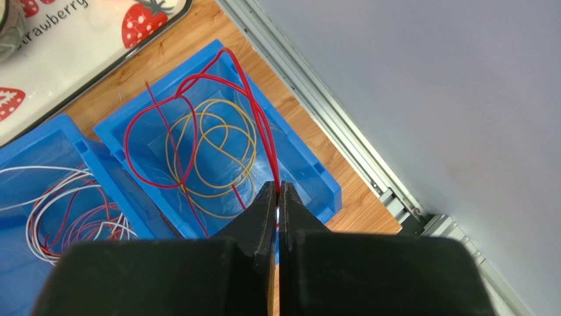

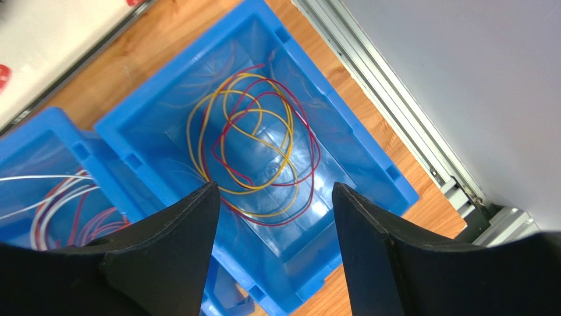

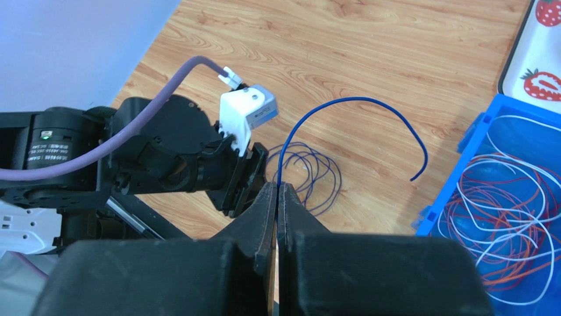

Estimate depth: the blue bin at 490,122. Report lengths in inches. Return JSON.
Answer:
{"value_in": 13.0}
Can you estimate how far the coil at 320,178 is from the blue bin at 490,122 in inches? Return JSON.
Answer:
{"value_in": 9.8}
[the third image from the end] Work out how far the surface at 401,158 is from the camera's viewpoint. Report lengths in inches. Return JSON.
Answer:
{"value_in": 17.0}
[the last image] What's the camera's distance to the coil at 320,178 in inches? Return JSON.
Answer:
{"value_in": 19.1}
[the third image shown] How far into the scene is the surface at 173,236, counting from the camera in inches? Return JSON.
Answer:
{"value_in": 21.2}
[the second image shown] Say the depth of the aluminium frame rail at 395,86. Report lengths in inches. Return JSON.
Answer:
{"value_in": 14.6}
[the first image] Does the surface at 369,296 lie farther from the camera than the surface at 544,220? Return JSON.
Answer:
{"value": false}
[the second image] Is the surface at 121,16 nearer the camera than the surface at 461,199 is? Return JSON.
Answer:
{"value": true}
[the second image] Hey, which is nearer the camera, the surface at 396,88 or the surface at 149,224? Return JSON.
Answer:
{"value": "surface at 149,224"}
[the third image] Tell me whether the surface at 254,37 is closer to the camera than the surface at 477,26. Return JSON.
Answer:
{"value": false}
